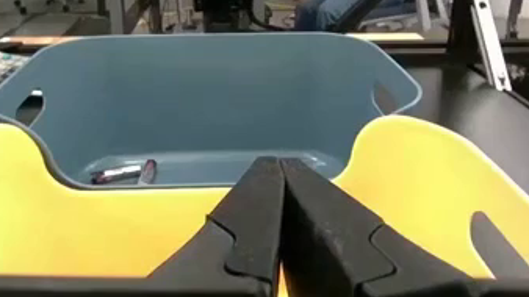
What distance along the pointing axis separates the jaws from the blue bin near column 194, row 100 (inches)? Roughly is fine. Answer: 16 in
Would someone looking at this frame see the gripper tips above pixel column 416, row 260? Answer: Yep
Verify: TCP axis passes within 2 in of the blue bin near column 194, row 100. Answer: Nope
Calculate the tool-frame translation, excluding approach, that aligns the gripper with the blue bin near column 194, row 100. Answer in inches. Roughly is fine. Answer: Left 2 in and down 5 in
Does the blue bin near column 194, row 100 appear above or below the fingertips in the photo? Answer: Above
